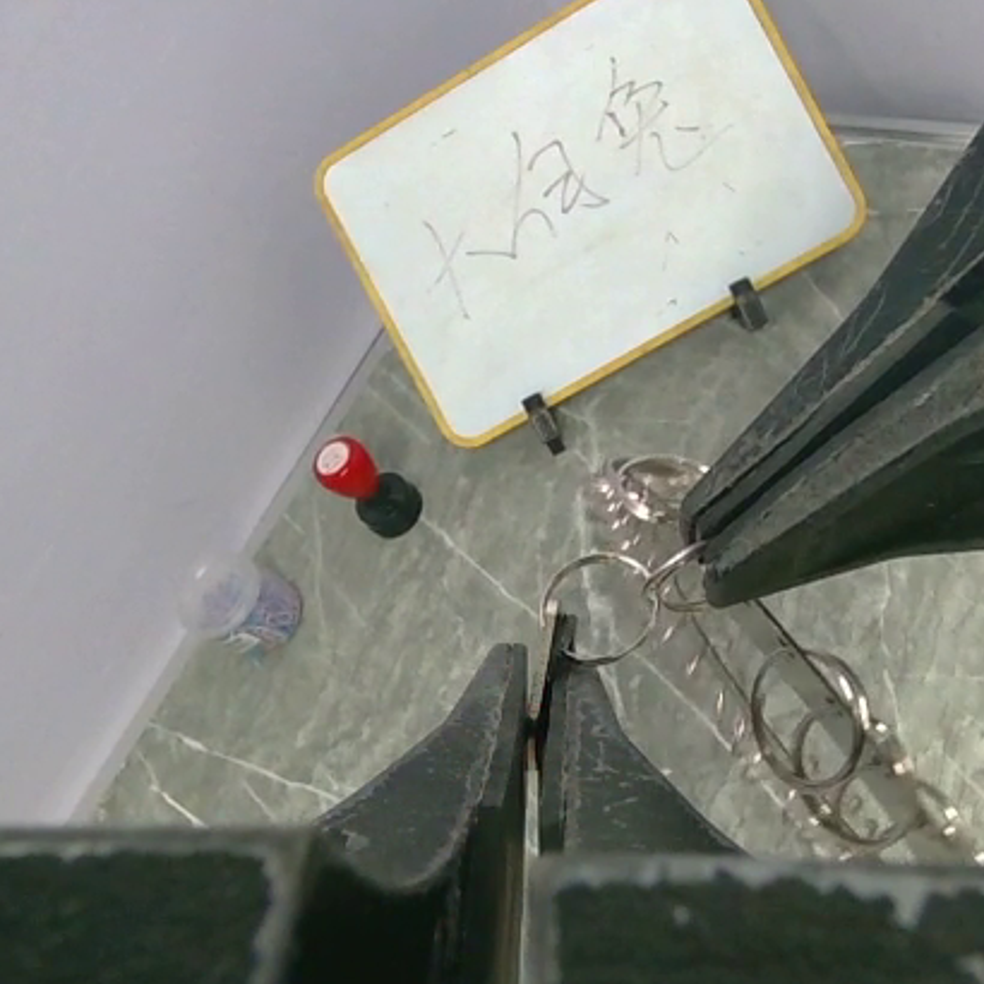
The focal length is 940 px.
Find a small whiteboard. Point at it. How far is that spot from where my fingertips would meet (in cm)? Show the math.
Where the fingertips would meet: pixel (595, 674), depth: about 14.9 cm
Small whiteboard: pixel (560, 212), depth: about 59.0 cm
Forward = object depth - fingertip depth = 59.0 - 14.9 = 44.1 cm
Right of the fingertips: about -1.9 cm
Down from the fingertips: about -23.5 cm
Straight-line distance = sqrt(forward^2 + right^2 + down^2) = sqrt(44.1^2 + (-1.9)^2 + (-23.5)^2) = 50.0 cm
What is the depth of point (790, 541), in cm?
12.4
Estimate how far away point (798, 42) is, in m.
0.660
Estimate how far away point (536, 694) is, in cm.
12.0
